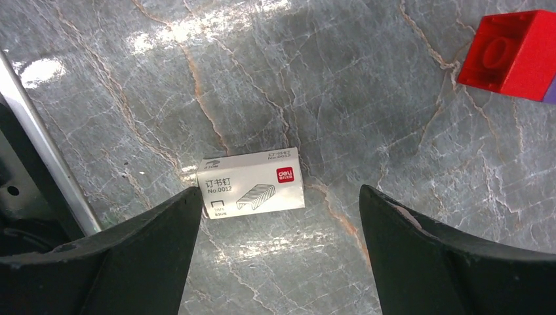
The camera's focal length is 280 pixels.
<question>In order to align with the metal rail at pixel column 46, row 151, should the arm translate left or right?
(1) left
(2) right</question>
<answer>1</answer>
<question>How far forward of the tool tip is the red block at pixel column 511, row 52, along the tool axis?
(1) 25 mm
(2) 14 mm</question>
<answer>1</answer>
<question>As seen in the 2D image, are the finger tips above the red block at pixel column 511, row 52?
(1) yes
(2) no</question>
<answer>2</answer>
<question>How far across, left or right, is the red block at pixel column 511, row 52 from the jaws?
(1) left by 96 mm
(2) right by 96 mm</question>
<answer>2</answer>
